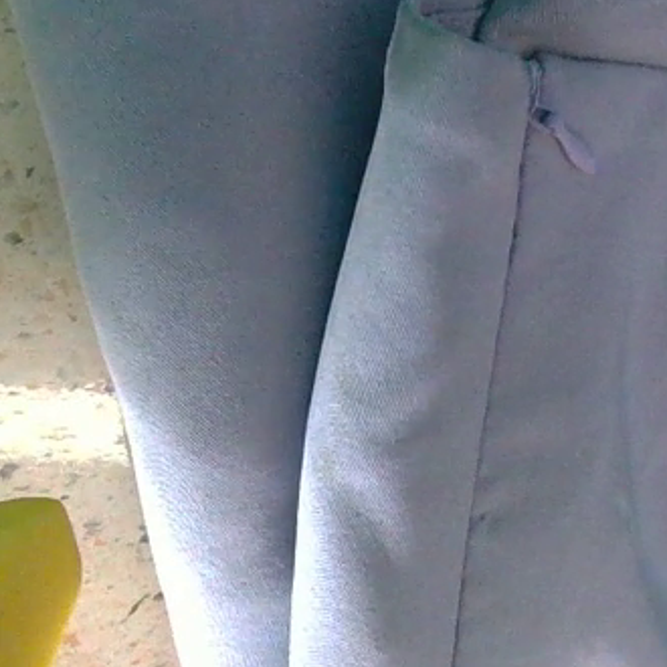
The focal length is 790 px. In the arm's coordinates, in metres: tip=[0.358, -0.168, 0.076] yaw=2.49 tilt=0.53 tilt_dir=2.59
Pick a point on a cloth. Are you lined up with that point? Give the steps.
Cloth: at (478, 482)
Spot straight below the gripper: (347, 401)
Error right in the picture ≈ 0.022 m
Error up in the picture ≈ -0.022 m
Picture right, in the arm's axes = (cos(yaw), sin(yaw)) = (cos(2.49), sin(2.49)) = (-0.795, 0.606)
Picture up, in the arm's axes = (-sin(yaw), cos(yaw)) = (-0.606, -0.795)
Move = error right × picture right + error up × picture up = 0.022 × (-0.795, 0.606) + (-0.022) × (-0.606, -0.795) = (-0.004, 0.031) m
New position = tip + move = (0.358, -0.168) + (-0.004, 0.031) = (0.354, -0.137) m
Distance to move = √((-0.004)² + 0.031²) = 0.031 m
Lined up (within 0.02 m)? 0.031 ≥ 0.02, so no
